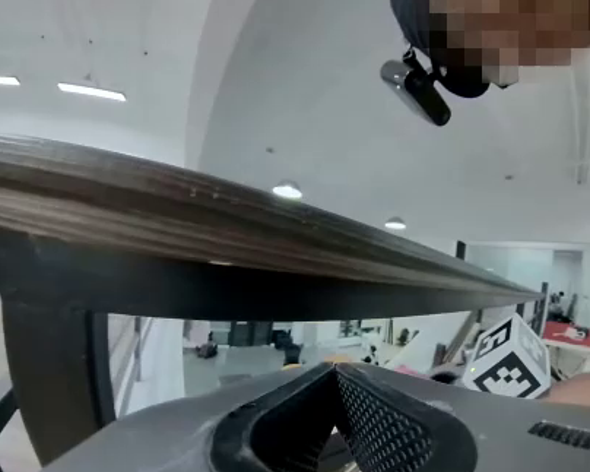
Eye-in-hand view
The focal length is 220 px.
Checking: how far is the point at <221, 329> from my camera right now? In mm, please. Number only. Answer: 8117
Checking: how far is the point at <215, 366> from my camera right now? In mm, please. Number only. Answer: 6726
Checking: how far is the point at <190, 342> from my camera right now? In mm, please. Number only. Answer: 7108
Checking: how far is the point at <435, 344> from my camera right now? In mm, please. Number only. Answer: 3271
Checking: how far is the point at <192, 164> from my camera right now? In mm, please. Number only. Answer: 3491
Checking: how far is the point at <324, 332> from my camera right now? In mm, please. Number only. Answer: 9783
